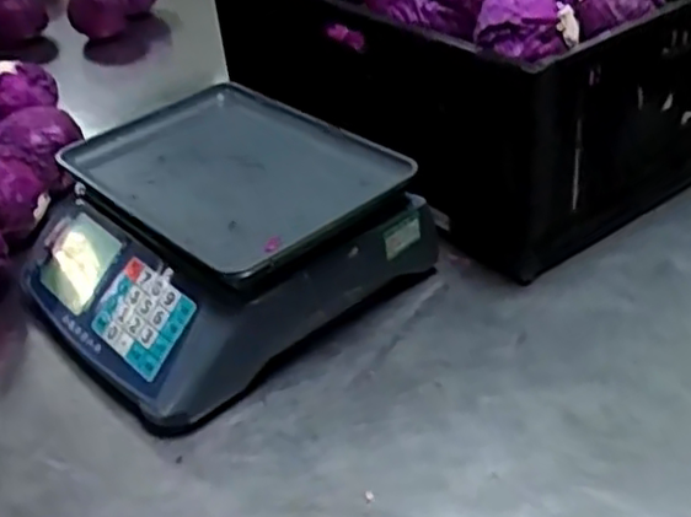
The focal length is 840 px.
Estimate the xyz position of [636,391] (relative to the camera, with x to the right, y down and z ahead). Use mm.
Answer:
(256, 117, 754)

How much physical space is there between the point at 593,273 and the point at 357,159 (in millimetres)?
272

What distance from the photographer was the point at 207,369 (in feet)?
2.400

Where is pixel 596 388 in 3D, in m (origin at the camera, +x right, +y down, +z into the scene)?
(0.224, 0.116, 0.761)

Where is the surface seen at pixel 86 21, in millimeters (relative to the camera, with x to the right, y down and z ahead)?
(-441, -404, 1423)

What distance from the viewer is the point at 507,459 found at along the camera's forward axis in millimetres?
691

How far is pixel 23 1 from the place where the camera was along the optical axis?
1.375 metres

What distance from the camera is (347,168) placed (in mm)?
824

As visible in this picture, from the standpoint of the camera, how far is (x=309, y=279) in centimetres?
78.4

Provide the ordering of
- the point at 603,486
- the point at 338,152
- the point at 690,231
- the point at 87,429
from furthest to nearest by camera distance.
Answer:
the point at 690,231
the point at 338,152
the point at 87,429
the point at 603,486

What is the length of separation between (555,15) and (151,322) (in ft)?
1.545

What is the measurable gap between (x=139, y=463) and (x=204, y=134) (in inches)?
14.49

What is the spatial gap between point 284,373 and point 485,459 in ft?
0.693

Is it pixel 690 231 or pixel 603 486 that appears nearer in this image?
pixel 603 486

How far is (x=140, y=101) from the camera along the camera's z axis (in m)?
1.301

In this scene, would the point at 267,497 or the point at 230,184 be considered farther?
the point at 230,184

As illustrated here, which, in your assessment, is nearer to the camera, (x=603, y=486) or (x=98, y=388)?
(x=603, y=486)

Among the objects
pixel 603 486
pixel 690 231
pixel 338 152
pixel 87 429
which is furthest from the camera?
pixel 690 231

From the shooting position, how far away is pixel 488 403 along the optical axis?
746 mm

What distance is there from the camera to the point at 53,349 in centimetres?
82.5

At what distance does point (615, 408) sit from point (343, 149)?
355 mm

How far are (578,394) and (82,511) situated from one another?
0.437 metres

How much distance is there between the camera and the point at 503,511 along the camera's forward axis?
25.77 inches
